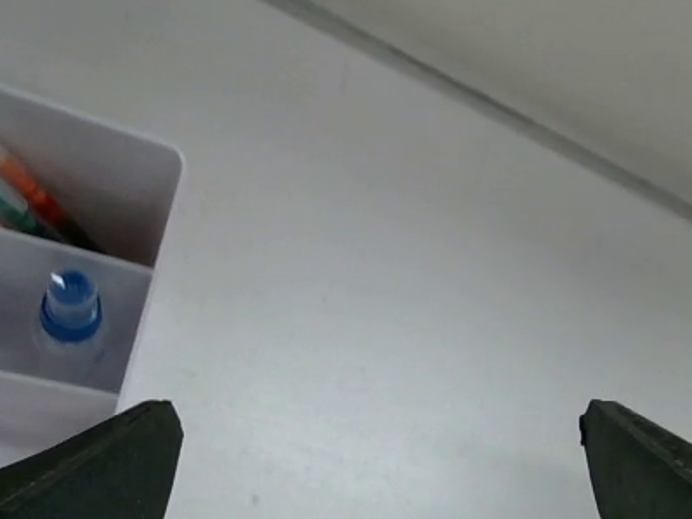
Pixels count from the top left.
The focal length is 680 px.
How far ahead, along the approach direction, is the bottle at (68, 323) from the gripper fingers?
9.1cm

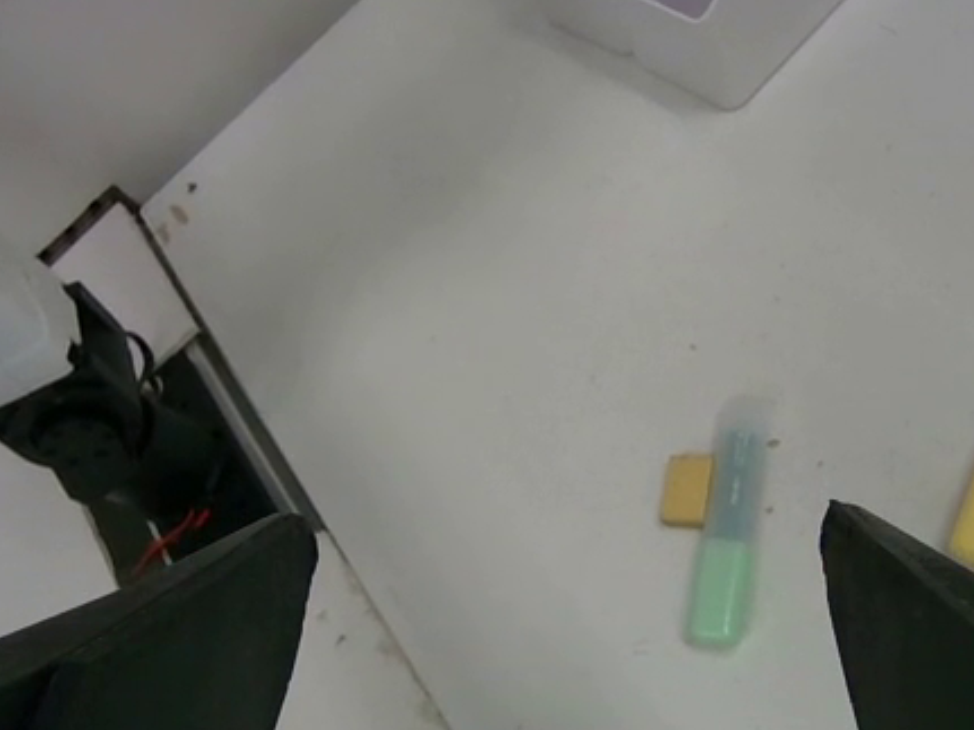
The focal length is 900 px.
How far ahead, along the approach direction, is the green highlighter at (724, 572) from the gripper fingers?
11.7cm

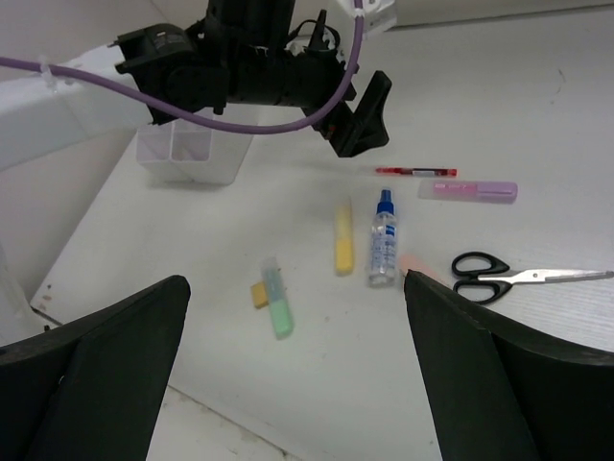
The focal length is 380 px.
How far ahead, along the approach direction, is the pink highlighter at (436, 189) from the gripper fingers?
28.5cm

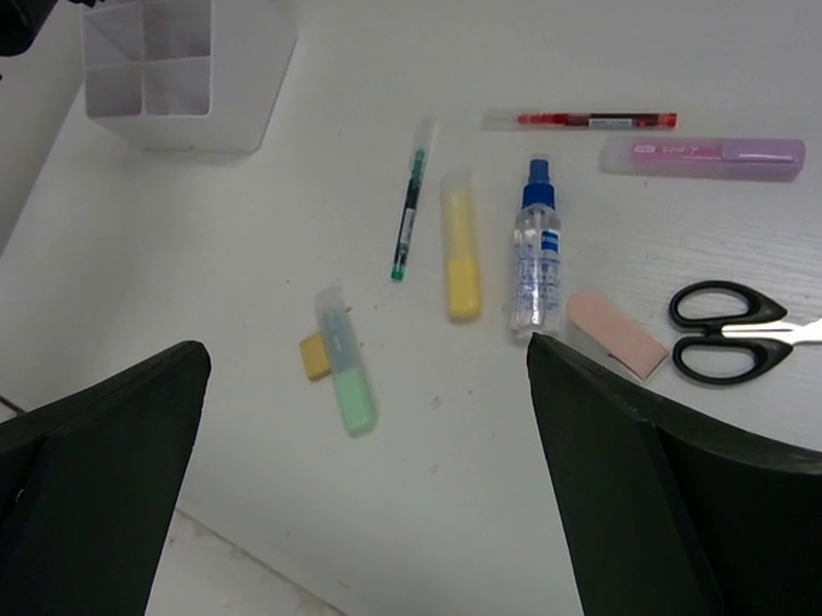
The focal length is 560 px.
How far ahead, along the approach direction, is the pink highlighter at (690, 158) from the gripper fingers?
21.4cm

